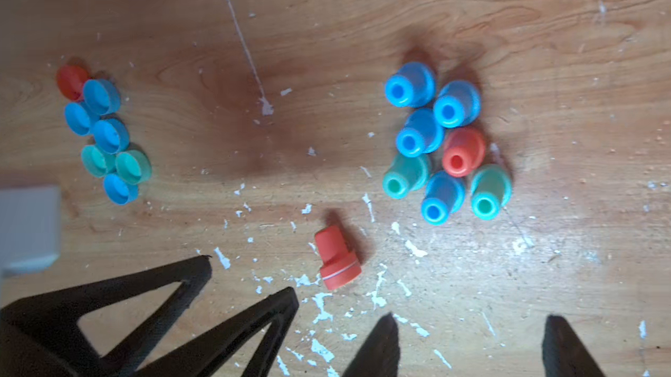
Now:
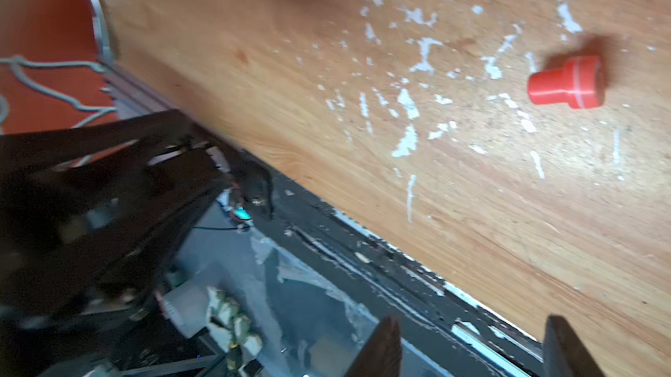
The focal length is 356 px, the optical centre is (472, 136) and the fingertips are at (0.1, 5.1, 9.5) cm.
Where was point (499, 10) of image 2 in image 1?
[366, 257]
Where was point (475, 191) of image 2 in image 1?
out of view
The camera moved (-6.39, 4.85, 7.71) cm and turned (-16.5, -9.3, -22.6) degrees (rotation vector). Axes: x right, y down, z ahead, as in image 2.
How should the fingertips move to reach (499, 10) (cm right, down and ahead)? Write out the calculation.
Same point in image 1: (366, 257)
Lens distortion: small, but non-square pixels can throw off triangulation
Depth ≈ 21.5 cm
Right of the camera ≈ 1.6 cm
Down from the camera ≈ -7.1 cm
From the fingertips = (right, down, depth) - fingertips = (1.6, -7.1, 21.5) - (0.1, 5.1, 9.5) = (1.5, -12.2, 12.0) cm
Is that point where the fingertips would close? no
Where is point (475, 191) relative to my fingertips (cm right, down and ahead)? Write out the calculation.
Same point in image 1: out of view, so can't triangulate
Depth ≈ 27.3 cm
Right of the camera ≈ 0.2 cm
Down from the camera ≈ 3.9 cm
From the fingertips = (right, down, depth) - fingertips = (0.2, 3.9, 27.3) - (0.1, 5.1, 9.5) = (0.1, -1.2, 17.8) cm
Is that point where the fingertips would close? no
